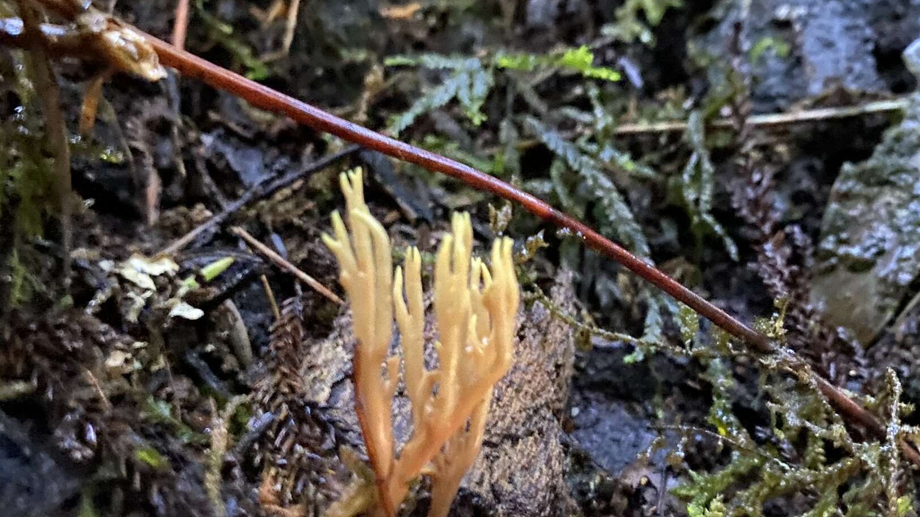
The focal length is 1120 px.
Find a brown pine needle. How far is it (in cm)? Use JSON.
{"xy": [284, 263], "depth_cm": 16.7}
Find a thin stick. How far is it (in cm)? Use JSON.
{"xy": [596, 242], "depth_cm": 15.9}
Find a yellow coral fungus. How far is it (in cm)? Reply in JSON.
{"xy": [455, 349], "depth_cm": 12.6}
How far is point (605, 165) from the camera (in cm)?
19.7
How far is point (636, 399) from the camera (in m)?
0.17
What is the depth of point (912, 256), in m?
0.18
